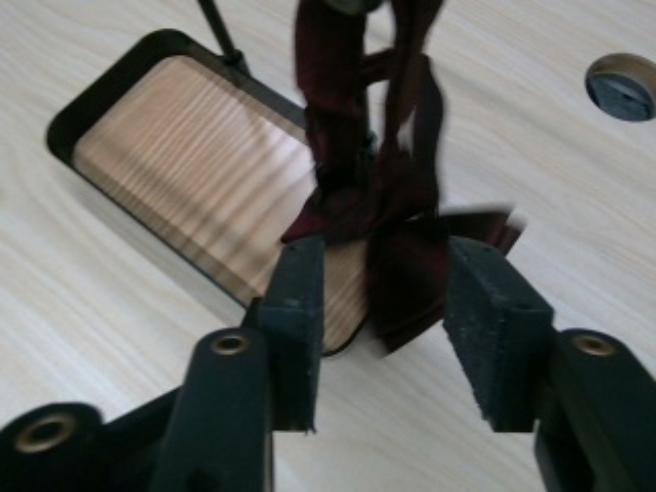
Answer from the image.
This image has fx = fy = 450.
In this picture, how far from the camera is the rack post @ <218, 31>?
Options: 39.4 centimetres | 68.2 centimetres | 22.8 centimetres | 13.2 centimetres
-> 22.8 centimetres
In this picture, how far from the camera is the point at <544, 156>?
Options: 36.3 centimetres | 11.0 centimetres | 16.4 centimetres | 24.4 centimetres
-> 24.4 centimetres
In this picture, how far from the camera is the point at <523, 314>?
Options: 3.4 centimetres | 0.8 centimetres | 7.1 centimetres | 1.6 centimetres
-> 7.1 centimetres
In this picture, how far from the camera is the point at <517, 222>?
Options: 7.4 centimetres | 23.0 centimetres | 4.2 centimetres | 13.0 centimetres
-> 23.0 centimetres
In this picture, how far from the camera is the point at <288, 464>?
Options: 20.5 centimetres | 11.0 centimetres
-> 20.5 centimetres
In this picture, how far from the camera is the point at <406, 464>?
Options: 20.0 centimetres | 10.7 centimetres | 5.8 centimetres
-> 20.0 centimetres
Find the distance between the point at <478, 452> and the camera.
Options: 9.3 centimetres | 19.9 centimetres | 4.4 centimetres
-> 19.9 centimetres
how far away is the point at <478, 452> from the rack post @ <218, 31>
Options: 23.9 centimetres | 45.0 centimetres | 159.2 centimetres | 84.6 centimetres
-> 23.9 centimetres
